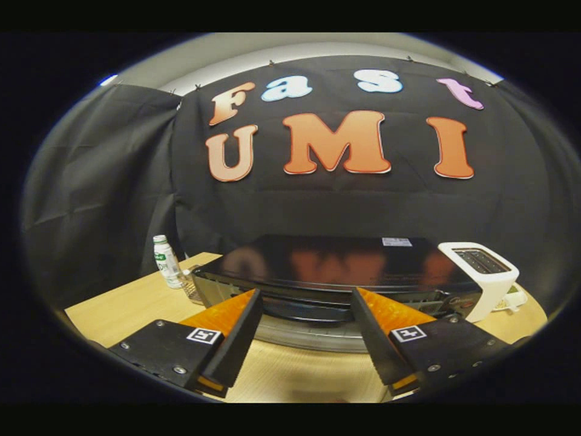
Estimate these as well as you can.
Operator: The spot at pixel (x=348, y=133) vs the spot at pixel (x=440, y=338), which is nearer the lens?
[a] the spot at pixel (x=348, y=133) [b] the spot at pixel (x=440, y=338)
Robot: [b] the spot at pixel (x=440, y=338)
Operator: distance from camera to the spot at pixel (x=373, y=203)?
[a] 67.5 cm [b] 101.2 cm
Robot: [a] 67.5 cm
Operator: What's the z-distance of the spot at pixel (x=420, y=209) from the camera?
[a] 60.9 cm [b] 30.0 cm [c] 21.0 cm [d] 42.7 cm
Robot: [a] 60.9 cm
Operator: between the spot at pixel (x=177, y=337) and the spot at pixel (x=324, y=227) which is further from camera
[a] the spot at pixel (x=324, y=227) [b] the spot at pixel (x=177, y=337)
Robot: [a] the spot at pixel (x=324, y=227)
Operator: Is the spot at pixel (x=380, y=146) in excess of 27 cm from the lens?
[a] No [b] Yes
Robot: [b] Yes
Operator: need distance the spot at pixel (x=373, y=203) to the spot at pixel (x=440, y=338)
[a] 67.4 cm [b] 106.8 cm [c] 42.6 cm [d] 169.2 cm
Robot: [a] 67.4 cm
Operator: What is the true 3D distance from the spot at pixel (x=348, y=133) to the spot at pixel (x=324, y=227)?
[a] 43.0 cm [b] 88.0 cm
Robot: [a] 43.0 cm
